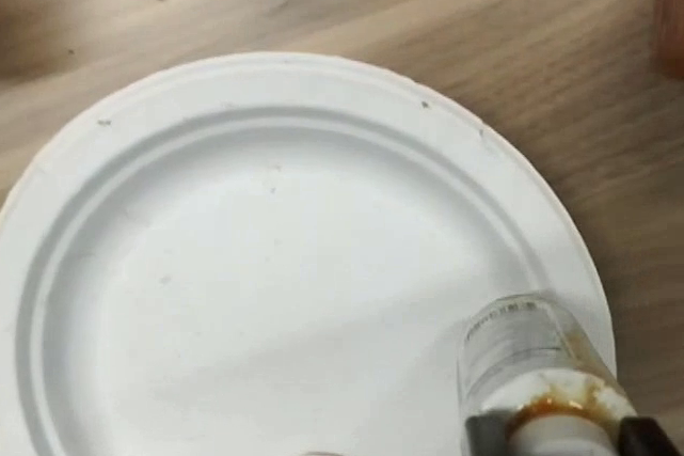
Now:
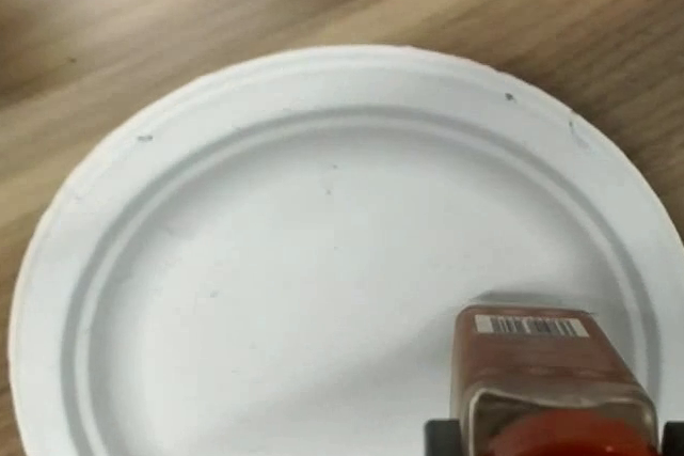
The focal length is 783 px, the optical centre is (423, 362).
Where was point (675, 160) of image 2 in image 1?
[598, 189]
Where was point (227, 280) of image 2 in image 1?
[184, 262]
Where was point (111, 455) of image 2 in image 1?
[58, 416]
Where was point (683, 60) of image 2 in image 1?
[607, 97]
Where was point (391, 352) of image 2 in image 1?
[328, 347]
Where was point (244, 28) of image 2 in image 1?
[220, 38]
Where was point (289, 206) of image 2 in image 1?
[245, 198]
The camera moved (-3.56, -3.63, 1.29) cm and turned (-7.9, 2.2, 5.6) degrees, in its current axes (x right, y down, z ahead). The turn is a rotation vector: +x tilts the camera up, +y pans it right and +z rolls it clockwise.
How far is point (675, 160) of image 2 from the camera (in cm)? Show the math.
Same point in image 1: (598, 189)
Lens distortion: small
Corrected for the turn = (598, 189) rotated by (7.9, -2.2, -5.6) degrees = (550, 58)
Shift in x = 550 - 675 = -125 px
Pixels from centre = 550 - 423 = 127 px
Depth = (focal length · move right - pixels from centre · move ahead) / shift = (783 · (-3.56) - 127 · 1.29) / (-125) = (-2787.48 - 163.83) / (-125) = -2951.31 / (-125) = 23.6 cm
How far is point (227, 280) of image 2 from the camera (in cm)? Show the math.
Same point in image 1: (184, 262)
Lens distortion: small
Corrected for the turn = (184, 262) rotated by (7.9, -2.2, -5.6) degrees = (130, 174)
Shift in y = 174 - 280 = -106 px
Pixels from centre = 174 - 362 = -188 px
Depth = (focal length · move down - pixels from centre · move ahead) / shift = (783 · (-3.63) - (-188) · 1.29) / (-106) = (-2842.29 - (-242.52)) / (-106) = -2599.77 / (-106) = 24.5 cm
